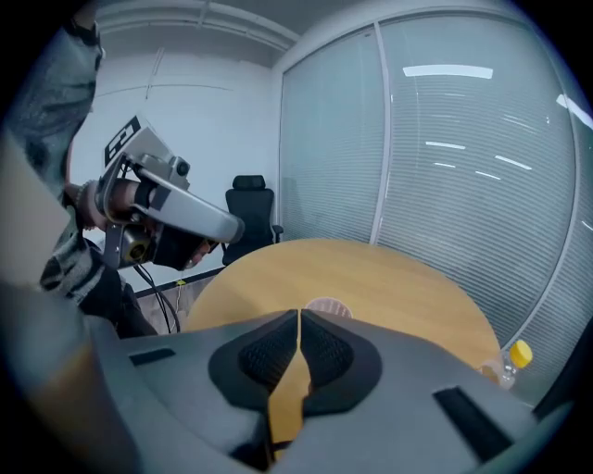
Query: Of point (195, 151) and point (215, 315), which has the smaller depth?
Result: Point (215, 315)
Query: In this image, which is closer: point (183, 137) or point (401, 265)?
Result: Point (401, 265)
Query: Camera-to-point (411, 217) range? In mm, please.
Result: About 636mm
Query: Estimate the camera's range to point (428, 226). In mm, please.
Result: About 576mm
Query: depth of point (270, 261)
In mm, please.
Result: About 575mm
